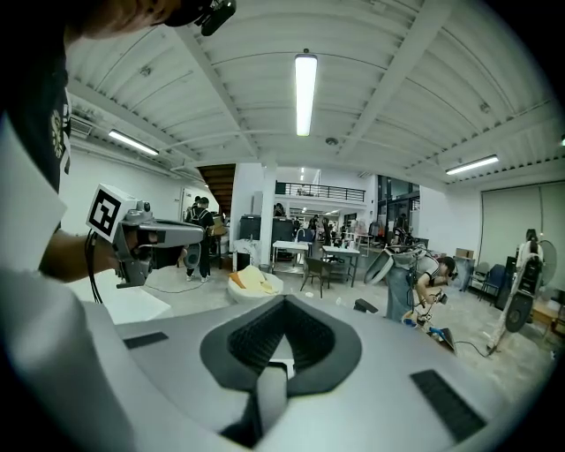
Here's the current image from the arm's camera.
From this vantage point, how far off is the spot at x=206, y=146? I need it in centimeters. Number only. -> 259.3
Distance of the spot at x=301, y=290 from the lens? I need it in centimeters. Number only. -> 230.1
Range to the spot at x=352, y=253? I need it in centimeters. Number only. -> 245.6
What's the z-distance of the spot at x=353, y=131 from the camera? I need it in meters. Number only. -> 1.769
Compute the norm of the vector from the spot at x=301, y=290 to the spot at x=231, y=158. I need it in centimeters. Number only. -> 330.1
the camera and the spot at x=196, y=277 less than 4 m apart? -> yep
